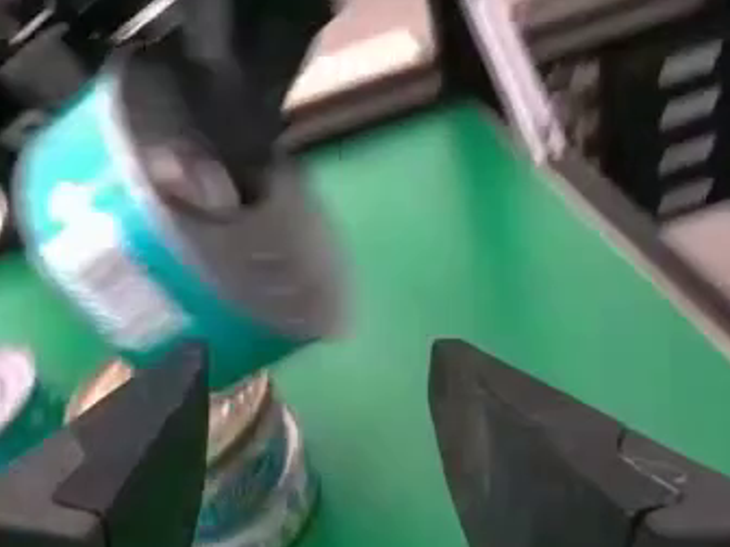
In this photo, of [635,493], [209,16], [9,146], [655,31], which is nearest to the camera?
[635,493]

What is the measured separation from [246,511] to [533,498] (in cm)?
20.8

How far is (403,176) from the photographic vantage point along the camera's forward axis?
19.70 inches

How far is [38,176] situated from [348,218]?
0.337 meters

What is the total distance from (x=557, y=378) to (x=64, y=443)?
29.7cm

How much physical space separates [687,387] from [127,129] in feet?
0.894

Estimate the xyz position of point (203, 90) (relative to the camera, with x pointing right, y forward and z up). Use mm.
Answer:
(-41, 172, 46)

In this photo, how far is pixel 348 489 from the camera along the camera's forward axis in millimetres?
314

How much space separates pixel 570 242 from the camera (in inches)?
16.19

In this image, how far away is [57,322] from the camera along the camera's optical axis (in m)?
0.451

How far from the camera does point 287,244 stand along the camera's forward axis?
0.566 feet

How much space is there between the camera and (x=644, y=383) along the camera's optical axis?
0.328 meters

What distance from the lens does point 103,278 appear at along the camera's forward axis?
0.133m

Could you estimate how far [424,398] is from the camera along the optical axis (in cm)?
34.5

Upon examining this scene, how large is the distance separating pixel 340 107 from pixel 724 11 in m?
0.299

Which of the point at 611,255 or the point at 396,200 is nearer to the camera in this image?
the point at 611,255

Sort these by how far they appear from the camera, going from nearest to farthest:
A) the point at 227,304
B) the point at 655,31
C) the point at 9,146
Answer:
1. the point at 227,304
2. the point at 9,146
3. the point at 655,31

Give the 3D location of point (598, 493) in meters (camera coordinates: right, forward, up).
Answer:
(0.020, 0.067, -0.020)

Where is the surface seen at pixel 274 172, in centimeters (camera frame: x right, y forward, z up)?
(-2.5, 18.6, 2.7)

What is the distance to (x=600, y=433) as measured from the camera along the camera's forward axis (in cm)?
7.8

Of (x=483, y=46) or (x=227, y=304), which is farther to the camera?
(x=483, y=46)

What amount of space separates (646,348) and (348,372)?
5.45 inches

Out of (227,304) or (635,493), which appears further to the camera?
(227,304)
